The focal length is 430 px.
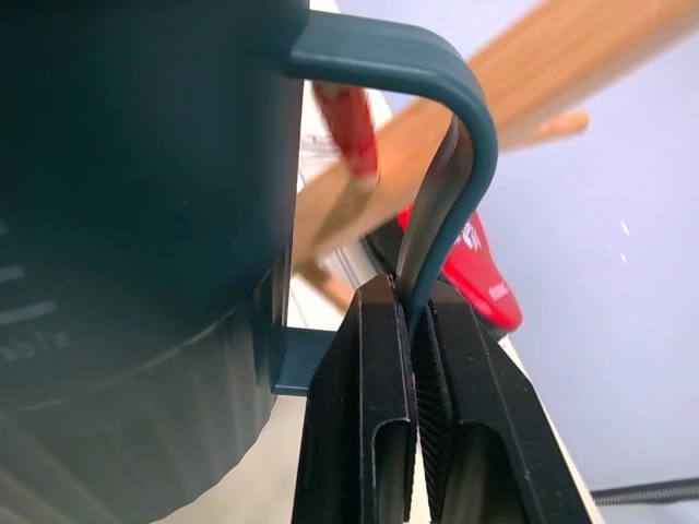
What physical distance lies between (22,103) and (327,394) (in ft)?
0.19

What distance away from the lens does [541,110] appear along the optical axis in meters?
0.12

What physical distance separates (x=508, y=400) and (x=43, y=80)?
7.4 centimetres

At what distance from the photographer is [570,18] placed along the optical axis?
108 mm

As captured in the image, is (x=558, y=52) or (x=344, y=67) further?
(x=558, y=52)

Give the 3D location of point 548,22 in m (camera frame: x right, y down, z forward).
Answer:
(0.053, -0.062, 0.111)

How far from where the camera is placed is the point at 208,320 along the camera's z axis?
0.07 meters

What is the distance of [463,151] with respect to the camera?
0.208 feet

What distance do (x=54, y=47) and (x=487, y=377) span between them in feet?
0.23

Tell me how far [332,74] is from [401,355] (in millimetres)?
41

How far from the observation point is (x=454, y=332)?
2.77 inches

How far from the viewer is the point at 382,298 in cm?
7.5

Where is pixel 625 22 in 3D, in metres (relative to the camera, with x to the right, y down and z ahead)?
(0.069, -0.059, 0.104)

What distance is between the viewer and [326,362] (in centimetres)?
6.8

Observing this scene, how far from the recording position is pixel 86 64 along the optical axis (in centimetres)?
5.2

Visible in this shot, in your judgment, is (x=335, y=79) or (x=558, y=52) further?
(x=558, y=52)

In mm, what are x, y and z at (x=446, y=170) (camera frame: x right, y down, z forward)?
(16, -15, 69)

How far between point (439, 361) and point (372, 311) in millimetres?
13

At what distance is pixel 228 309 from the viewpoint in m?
0.07

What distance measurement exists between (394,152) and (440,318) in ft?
0.27
